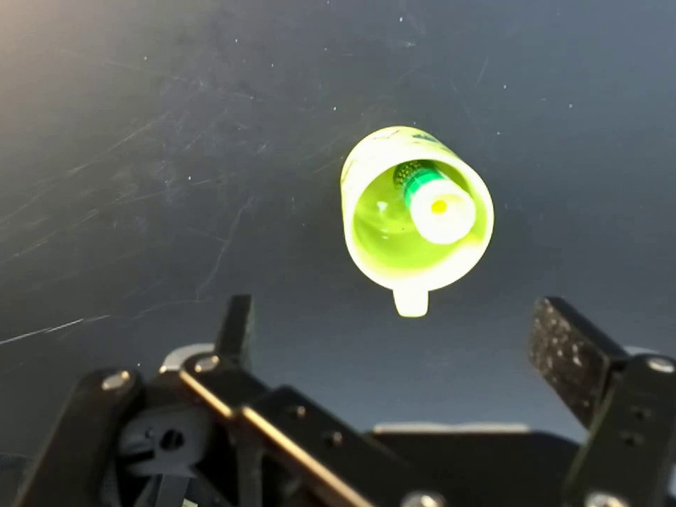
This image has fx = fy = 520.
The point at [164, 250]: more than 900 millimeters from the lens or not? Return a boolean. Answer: false
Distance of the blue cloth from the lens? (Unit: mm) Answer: I don't see a blue cloth.
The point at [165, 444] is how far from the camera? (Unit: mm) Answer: approx. 112 millimeters
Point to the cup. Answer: [370, 155]
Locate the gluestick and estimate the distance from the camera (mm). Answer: [441, 210], 280 millimeters
